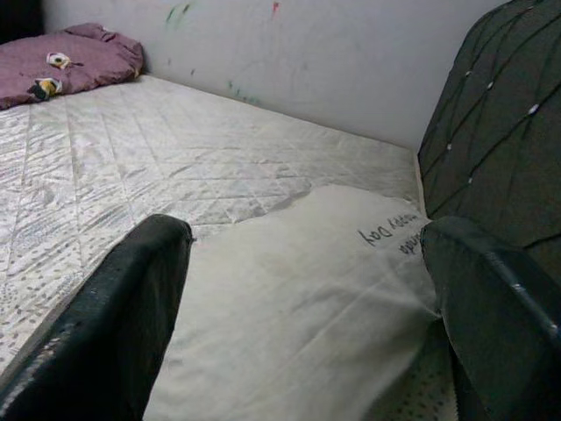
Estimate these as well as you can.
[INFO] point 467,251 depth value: 81mm.
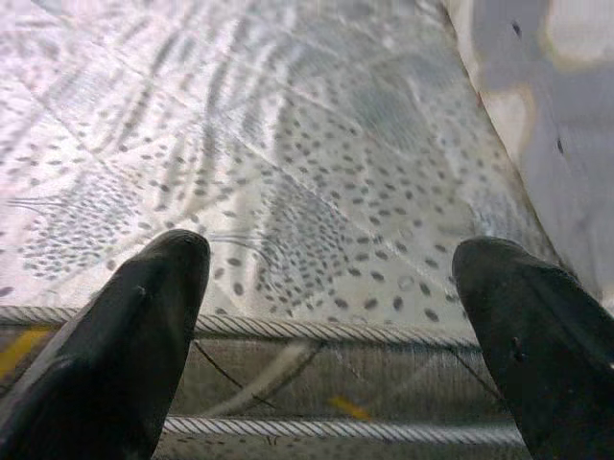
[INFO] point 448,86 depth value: 421mm.
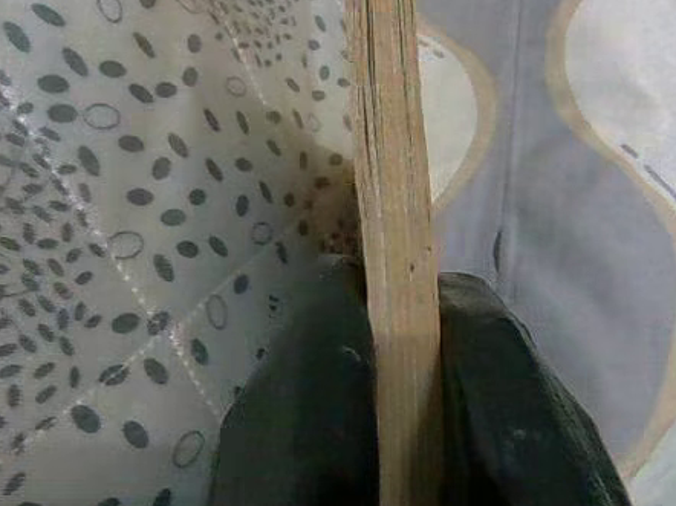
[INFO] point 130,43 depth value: 174mm.
